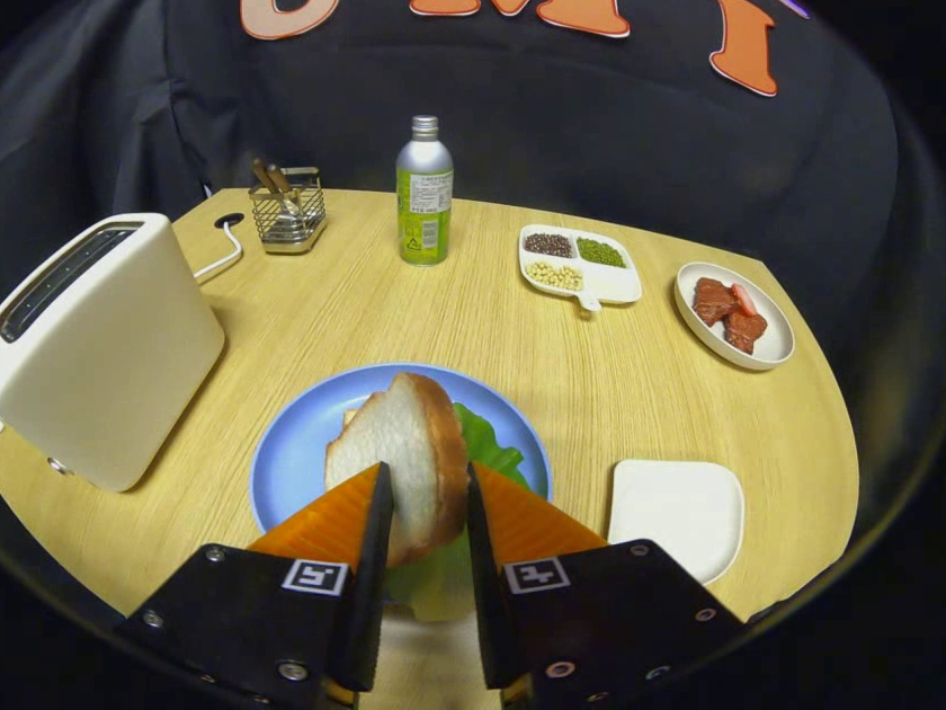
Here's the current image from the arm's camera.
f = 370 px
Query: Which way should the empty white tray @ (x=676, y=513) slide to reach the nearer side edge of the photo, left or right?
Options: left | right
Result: right
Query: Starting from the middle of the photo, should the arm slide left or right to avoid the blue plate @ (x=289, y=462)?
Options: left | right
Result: right
